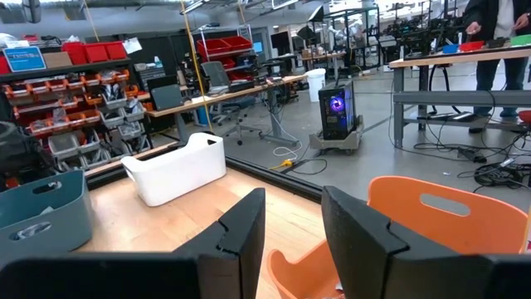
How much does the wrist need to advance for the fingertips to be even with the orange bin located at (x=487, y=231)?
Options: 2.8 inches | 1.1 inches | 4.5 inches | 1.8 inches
4.5 inches

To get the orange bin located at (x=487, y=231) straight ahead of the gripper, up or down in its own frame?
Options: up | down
down

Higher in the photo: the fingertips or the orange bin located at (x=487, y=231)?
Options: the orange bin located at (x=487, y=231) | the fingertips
the fingertips

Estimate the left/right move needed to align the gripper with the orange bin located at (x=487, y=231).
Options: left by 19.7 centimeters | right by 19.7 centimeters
right by 19.7 centimeters

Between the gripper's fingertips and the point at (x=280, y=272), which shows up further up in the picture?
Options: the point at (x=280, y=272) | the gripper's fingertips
the gripper's fingertips

